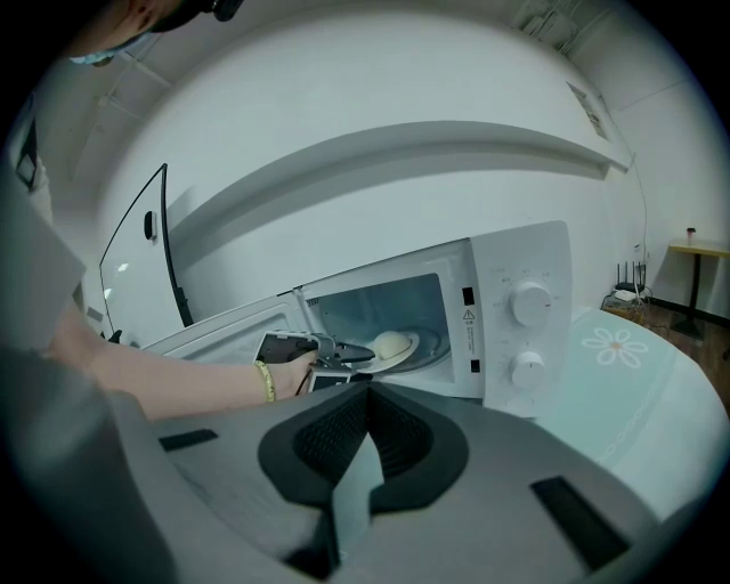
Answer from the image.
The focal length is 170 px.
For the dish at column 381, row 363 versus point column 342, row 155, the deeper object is point column 342, row 155.
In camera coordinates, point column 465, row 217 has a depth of 684 mm.
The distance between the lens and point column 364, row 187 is 671 mm.
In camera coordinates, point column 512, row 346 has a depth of 151 mm.
